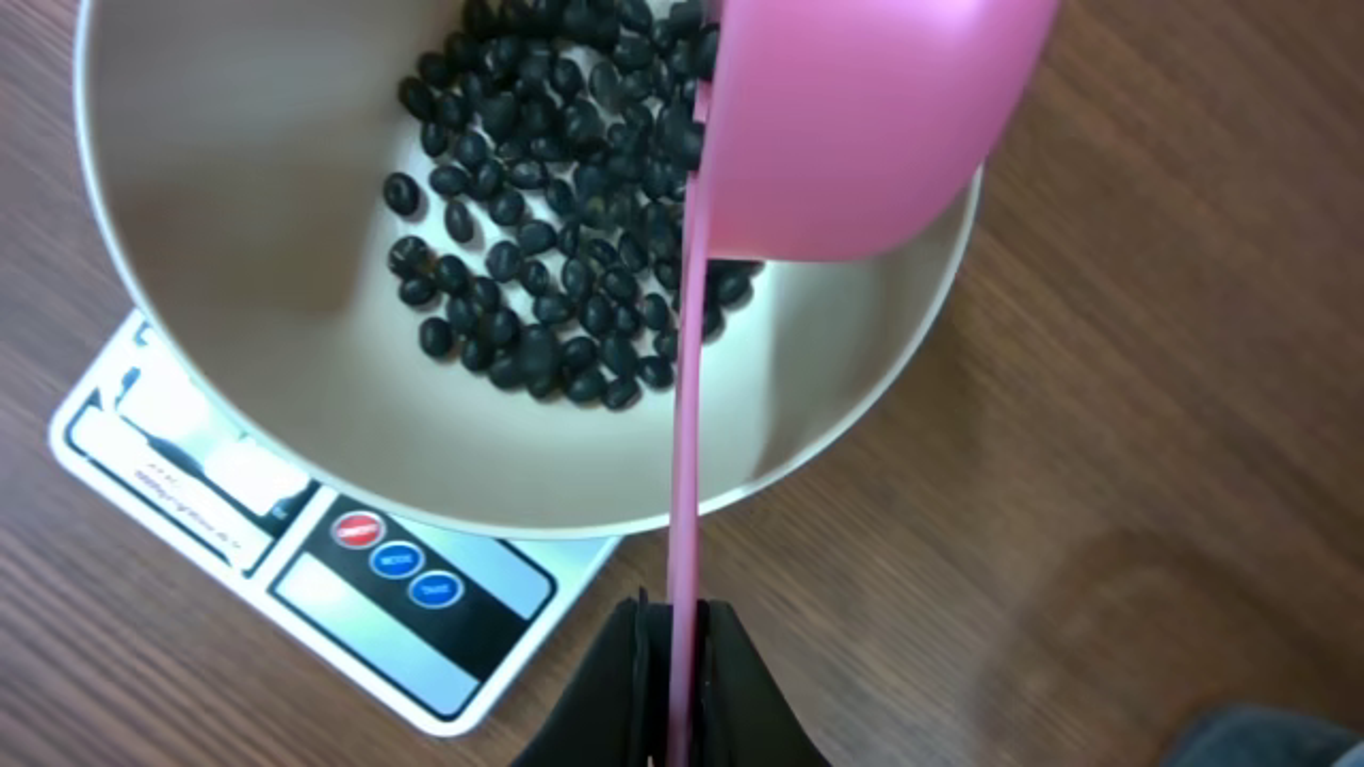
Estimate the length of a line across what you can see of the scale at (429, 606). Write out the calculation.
True size ≈ 15.3 cm
Opposite edges: (113, 338), (536, 647)
Apparent size = √((536 − 113)² + (647 − 338)²) = 524 px
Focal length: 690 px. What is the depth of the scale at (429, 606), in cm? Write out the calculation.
Distance = focal length × true size ÷ apparent size = 690 × 15.3 ÷ 524 = 20.1 cm
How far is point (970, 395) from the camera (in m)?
0.241
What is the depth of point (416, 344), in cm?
18.3
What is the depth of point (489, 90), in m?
0.190
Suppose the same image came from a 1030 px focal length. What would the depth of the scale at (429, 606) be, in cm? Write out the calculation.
Distance = focal length × true size ÷ apparent size = 1030 × 15.3 ÷ 524 = 30.1 cm
